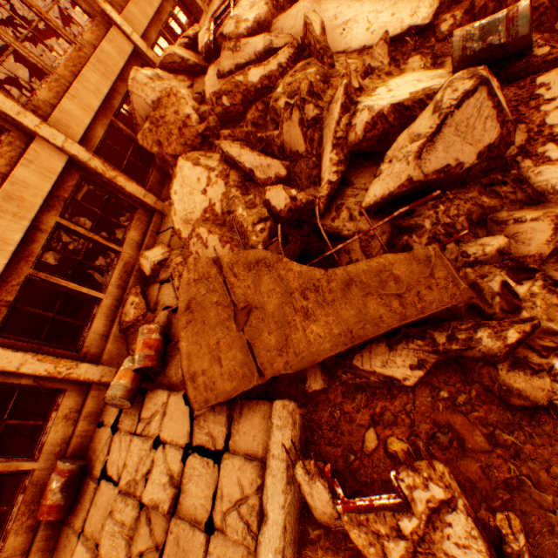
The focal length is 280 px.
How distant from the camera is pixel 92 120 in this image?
7.65 metres

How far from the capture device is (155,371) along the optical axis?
583cm

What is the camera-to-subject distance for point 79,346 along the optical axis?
6.56 meters

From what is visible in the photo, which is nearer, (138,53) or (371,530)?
(371,530)

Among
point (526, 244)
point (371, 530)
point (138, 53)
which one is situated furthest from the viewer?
point (138, 53)

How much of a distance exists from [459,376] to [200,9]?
1637 centimetres

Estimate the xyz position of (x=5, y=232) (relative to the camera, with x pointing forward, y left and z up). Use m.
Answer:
(5.71, 5.59, 0.95)

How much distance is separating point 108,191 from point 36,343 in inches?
165

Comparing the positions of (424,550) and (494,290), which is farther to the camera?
(494,290)

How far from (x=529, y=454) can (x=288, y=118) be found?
17.1ft

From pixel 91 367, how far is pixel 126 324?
3.87 ft

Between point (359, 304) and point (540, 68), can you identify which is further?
point (540, 68)

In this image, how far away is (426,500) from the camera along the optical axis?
2.20 meters

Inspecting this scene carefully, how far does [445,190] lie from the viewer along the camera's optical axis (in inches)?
141

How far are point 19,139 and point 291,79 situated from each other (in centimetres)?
618

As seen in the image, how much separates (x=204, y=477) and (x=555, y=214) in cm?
540

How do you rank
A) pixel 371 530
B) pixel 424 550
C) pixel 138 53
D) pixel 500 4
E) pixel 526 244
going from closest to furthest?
pixel 424 550, pixel 371 530, pixel 526 244, pixel 500 4, pixel 138 53

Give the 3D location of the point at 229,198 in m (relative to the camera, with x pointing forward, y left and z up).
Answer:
(5.59, 0.99, 1.61)

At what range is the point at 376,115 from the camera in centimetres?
353

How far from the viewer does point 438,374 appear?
10.5 feet

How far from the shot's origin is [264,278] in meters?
3.60

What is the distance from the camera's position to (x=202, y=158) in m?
6.16

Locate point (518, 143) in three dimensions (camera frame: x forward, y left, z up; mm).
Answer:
(3336, -2862, 1621)
